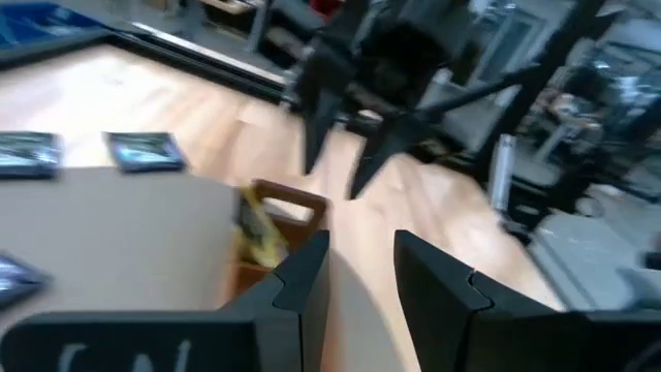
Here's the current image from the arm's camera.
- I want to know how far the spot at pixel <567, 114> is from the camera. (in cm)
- Roughly 421.2 centimetres.
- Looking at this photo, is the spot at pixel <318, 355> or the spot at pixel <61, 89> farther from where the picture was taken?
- The spot at pixel <61, 89>.
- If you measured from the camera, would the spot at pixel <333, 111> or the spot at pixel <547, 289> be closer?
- The spot at pixel <333, 111>.
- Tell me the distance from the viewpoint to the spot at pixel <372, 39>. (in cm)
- Roughly 24.0 centimetres.
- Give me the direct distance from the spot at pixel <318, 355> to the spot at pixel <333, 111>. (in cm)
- Roughly 17.6 centimetres.
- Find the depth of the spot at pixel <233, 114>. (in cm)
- Roughly 51.7 centimetres.
